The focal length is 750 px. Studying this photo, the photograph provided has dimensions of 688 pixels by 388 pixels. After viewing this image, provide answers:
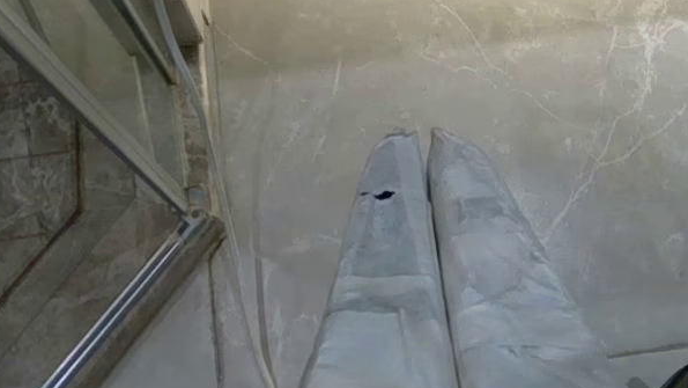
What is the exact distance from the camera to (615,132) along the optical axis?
745 mm

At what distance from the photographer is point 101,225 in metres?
0.690

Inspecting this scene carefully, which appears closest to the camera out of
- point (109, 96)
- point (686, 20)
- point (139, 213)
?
point (109, 96)

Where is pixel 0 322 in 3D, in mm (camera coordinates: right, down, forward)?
(-309, 116, 668)

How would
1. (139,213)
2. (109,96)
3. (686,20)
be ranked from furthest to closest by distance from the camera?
(686,20), (139,213), (109,96)

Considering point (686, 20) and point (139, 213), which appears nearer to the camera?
point (139, 213)

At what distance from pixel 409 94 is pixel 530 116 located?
123mm

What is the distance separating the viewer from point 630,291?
2.299 feet

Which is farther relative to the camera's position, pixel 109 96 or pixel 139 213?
pixel 139 213

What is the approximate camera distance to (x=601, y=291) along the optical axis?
0.702 m

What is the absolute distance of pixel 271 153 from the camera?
748 mm

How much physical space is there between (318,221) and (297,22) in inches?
8.57

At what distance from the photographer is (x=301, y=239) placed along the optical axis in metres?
0.723

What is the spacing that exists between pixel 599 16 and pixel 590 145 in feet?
0.474

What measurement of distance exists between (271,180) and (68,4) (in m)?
0.317

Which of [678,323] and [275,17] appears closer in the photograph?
[678,323]

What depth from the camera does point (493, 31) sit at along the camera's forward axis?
779mm

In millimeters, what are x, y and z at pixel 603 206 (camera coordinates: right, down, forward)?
(249, 14, 724)

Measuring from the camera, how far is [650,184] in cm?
72.9

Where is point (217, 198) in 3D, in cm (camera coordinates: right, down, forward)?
(-12.3, 0.6, 71.6)

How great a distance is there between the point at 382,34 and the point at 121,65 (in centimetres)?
31.3

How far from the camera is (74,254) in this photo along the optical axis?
2.237 feet

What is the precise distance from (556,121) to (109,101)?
0.447 meters
